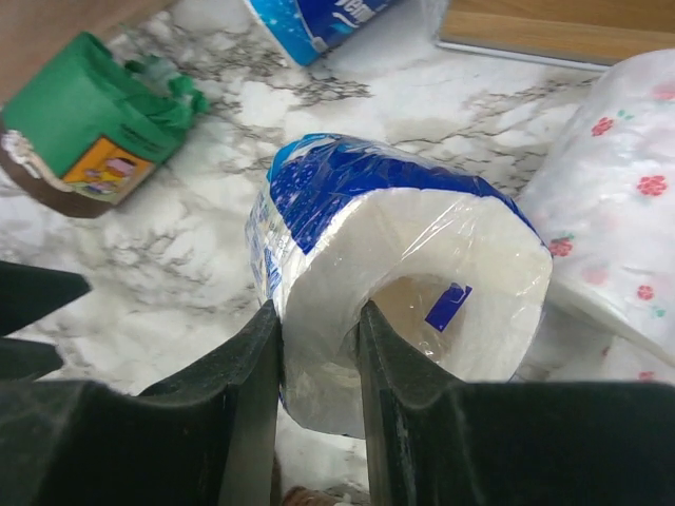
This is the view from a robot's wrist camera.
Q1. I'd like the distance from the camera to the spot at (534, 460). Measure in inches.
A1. The depth is 1.2 in.

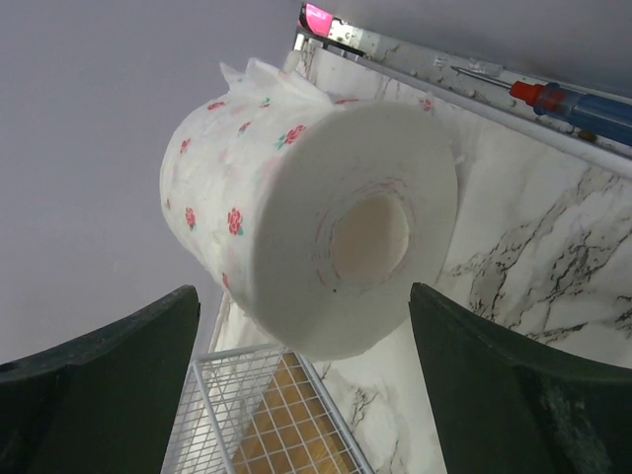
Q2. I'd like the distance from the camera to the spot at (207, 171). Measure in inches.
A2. The depth is 6.3 in.

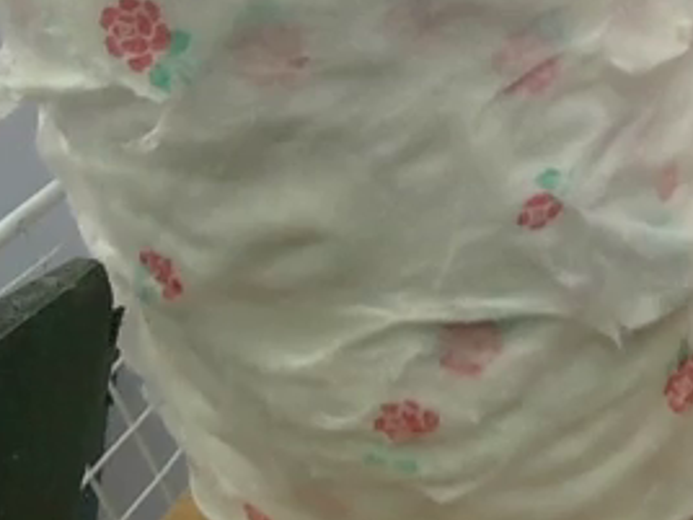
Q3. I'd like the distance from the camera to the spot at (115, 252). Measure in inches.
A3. The depth is 5.2 in.

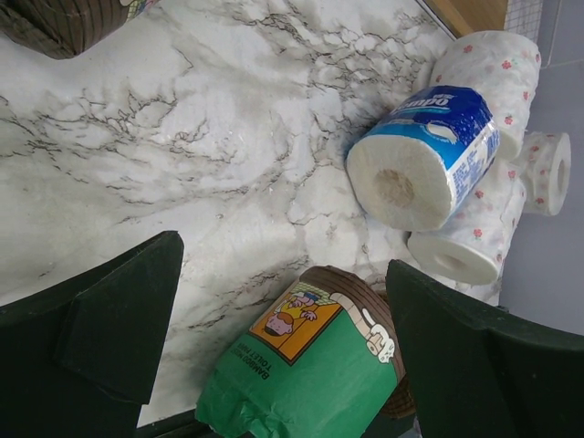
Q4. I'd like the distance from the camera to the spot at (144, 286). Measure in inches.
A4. The depth is 4.3 in.

